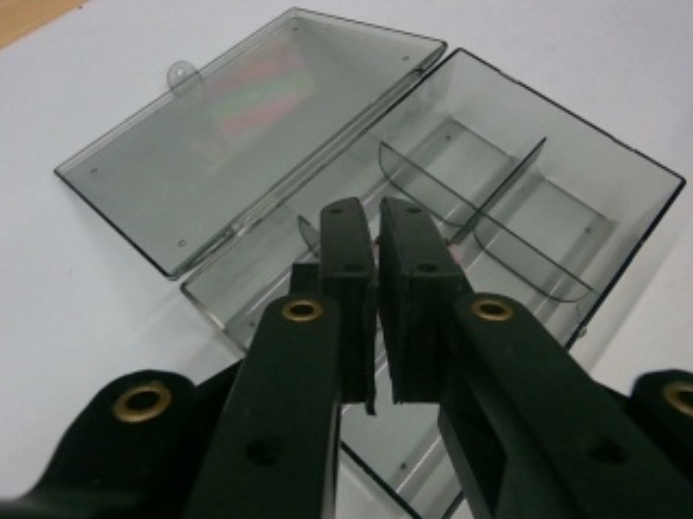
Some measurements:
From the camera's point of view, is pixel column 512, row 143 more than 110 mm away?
yes
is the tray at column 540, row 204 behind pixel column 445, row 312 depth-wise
yes
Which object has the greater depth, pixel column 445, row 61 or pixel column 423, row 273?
pixel column 445, row 61
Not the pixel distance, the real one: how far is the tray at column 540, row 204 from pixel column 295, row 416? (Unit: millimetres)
230 mm
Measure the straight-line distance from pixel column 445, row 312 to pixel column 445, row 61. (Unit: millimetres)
195 mm
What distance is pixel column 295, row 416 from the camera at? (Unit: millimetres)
56 mm
